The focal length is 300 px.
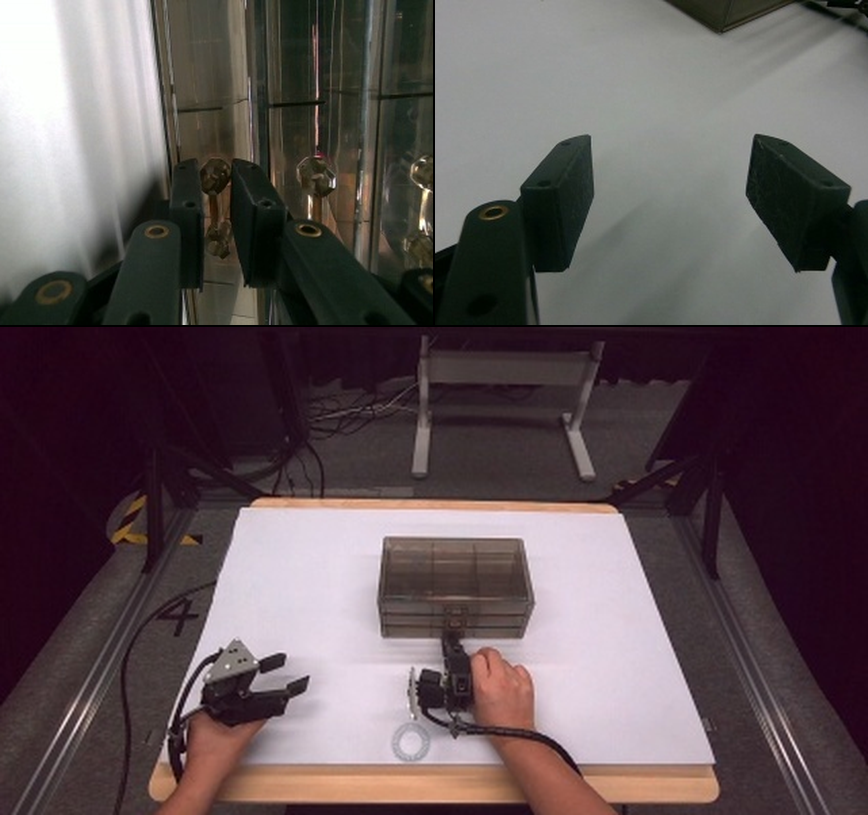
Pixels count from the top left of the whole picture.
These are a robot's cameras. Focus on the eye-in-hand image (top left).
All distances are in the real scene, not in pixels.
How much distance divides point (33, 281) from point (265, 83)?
86 mm

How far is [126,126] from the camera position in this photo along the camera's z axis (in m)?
0.083

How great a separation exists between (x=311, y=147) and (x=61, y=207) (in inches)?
3.22

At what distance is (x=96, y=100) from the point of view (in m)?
0.070

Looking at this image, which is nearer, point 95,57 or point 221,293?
point 95,57

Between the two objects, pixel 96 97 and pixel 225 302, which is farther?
pixel 225 302

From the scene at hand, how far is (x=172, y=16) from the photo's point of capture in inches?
3.92

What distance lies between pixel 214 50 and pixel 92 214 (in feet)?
0.220

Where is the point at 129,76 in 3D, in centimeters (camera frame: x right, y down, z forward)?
(-2.6, -2.5, 8.4)

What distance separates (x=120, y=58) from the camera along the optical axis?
0.079 meters

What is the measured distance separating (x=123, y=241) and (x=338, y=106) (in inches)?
3.13

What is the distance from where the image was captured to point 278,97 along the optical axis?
0.102m

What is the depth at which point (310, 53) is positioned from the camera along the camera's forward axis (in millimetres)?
97

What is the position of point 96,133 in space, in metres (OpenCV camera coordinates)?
(-0.029, -0.007, 0.070)

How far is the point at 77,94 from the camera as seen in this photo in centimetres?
6.3

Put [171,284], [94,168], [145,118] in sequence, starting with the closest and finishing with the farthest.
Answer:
[171,284], [94,168], [145,118]

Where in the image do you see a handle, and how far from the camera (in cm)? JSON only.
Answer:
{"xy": [216, 203], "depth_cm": 9.5}

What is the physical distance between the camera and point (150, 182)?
0.303ft
